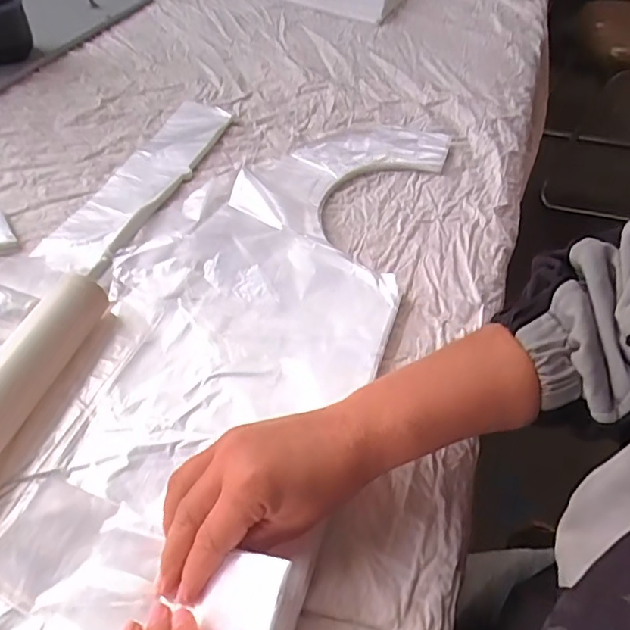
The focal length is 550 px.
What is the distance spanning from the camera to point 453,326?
0.44 metres

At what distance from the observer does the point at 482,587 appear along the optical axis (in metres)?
0.40

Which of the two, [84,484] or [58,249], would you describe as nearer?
[84,484]

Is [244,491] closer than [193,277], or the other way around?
[244,491]

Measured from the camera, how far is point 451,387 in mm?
308

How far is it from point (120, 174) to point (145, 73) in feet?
0.78

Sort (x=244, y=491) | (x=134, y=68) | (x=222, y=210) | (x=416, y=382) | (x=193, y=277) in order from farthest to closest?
(x=134, y=68), (x=222, y=210), (x=193, y=277), (x=416, y=382), (x=244, y=491)

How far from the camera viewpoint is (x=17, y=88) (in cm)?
66.0

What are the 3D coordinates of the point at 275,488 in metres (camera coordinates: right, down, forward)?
(-0.020, 0.087, 0.274)

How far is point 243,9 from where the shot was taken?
2.819ft

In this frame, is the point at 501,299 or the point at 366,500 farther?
the point at 501,299

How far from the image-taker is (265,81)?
695 mm

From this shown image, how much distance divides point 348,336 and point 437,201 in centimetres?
20.9

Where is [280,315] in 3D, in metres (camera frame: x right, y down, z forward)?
(-0.027, 0.000, 0.425)

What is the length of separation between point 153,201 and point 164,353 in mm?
190

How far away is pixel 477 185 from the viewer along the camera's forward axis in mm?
568

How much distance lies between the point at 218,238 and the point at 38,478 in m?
0.23

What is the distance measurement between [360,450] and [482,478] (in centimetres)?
27.9

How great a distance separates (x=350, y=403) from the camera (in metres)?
0.31

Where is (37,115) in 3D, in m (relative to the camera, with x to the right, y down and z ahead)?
(-0.314, -0.226, 0.618)

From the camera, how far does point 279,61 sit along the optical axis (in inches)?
28.32

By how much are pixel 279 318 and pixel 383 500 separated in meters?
0.16

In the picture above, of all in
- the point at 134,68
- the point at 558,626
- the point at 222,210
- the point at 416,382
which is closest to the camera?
the point at 558,626
